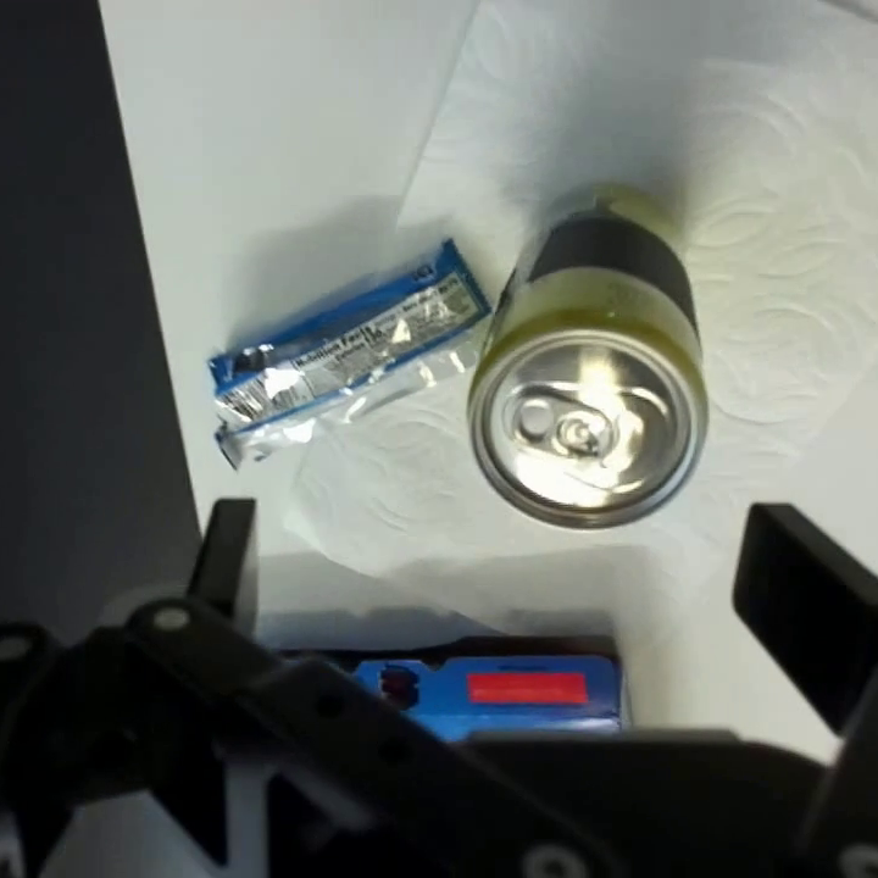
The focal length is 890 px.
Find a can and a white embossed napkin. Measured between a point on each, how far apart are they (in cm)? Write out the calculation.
Can: at (600, 355), depth ≈ 20.4 cm
White embossed napkin: at (831, 232), depth ≈ 30.8 cm
Gap across the image ≈ 12.3 cm
Depth gap = 30.8 - 20.4 = 10.4 cm
Total distance = sqrt(gap across the image^2 + depth gap^2) = sqrt(12.3^2 + 10.4^2) = 16.1 cm
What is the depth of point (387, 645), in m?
0.454
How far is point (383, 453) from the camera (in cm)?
39.9
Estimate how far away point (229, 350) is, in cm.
39.8
